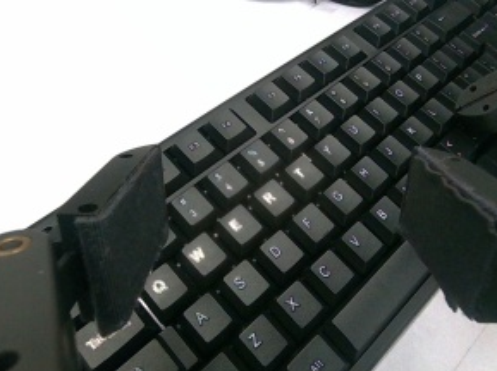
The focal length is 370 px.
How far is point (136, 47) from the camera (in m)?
0.22
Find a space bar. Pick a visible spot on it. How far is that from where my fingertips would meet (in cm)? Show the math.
Where the fingertips would meet: pixel (276, 190), depth: about 10.8 cm
Space bar: pixel (356, 325), depth: about 13.9 cm
Ahead = object depth - fingertip depth = 13.9 - 10.8 = 3.1 cm
Right of the fingertips: about 3.1 cm
Down from the fingertips: about 4.9 cm
Distance = sqrt(ahead^2 + right^2 + down^2) = sqrt(3.1^2 + 3.1^2 + 4.9^2) = 6.6 cm
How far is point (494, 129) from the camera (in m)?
0.18
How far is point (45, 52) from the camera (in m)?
0.21
